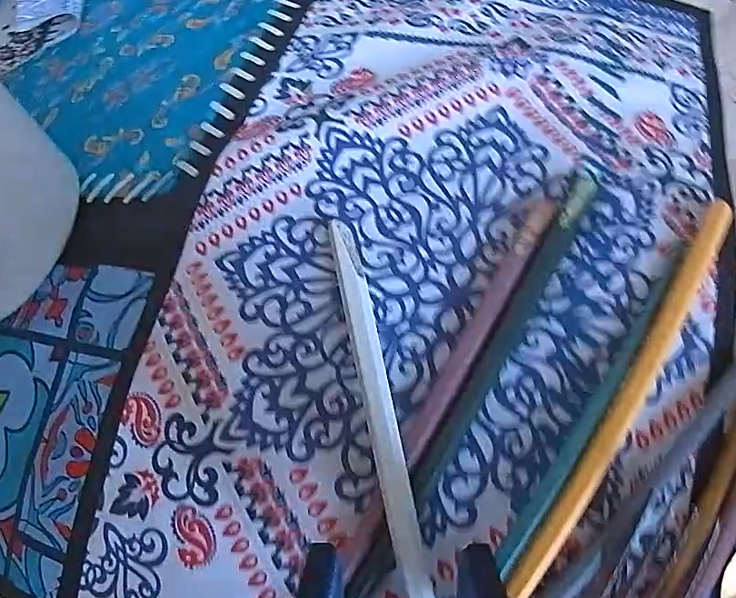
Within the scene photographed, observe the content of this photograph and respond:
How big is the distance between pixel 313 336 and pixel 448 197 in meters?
0.06

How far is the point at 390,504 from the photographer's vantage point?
0.414ft

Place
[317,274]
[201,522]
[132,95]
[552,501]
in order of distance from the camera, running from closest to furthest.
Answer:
[552,501]
[201,522]
[317,274]
[132,95]

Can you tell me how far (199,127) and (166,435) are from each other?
117mm

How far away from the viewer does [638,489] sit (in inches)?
4.79

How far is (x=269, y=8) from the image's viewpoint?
0.23m

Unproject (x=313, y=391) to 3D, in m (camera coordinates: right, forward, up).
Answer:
(-0.015, 0.150, -0.025)

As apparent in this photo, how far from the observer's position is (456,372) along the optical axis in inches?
5.69

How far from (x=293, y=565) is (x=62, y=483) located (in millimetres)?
82

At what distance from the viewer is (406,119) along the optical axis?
7.26 inches

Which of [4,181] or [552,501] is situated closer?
[552,501]

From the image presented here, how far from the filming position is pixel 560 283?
0.15 meters

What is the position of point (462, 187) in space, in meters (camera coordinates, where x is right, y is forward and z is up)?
(0.028, 0.171, 0.035)

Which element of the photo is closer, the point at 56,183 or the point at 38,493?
the point at 38,493

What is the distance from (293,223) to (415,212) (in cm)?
3.8

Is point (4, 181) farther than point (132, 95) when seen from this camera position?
No

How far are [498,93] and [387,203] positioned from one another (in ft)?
0.20

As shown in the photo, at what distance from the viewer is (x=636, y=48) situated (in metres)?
0.19

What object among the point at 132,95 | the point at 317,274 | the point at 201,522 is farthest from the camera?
the point at 132,95

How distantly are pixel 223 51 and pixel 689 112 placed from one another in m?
0.18

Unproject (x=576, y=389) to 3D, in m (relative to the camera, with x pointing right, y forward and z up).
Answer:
(0.054, 0.138, -0.022)

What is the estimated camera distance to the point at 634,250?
0.15m

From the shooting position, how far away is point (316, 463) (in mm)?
141
